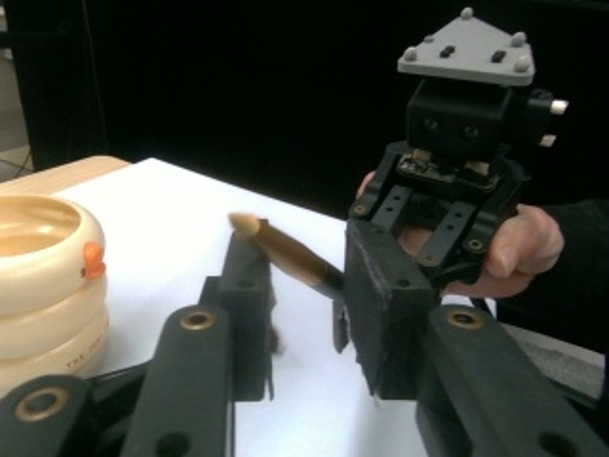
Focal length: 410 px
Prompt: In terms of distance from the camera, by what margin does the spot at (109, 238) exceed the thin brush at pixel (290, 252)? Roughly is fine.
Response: 0.32 metres

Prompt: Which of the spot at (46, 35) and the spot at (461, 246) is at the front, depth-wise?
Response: the spot at (461, 246)

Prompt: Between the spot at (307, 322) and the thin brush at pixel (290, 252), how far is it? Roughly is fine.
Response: 0.28 metres

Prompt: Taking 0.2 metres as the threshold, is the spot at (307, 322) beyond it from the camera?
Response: yes

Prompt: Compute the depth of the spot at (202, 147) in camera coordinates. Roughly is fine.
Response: 1.15 metres

